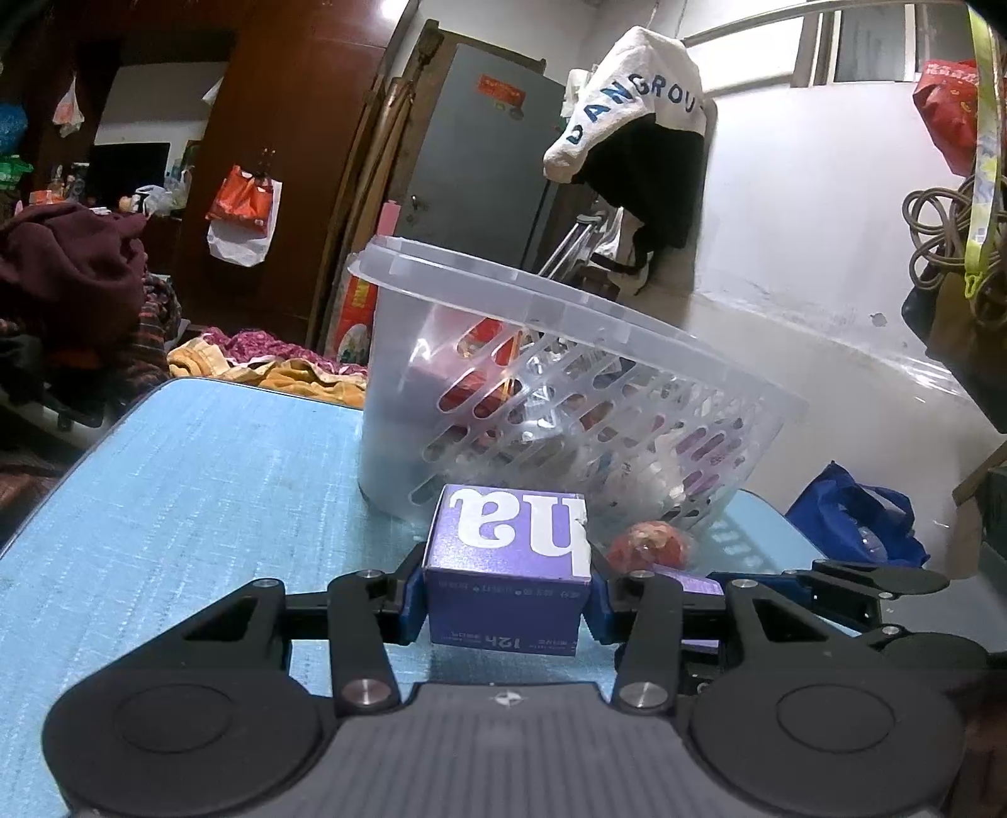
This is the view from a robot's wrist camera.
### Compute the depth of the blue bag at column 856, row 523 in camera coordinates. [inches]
24.1 inches

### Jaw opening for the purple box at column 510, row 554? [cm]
4.4 centimeters

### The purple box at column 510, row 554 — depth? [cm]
12.5 centimeters

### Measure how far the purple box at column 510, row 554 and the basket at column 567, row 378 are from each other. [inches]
4.3 inches

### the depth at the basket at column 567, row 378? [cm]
21.1 centimeters

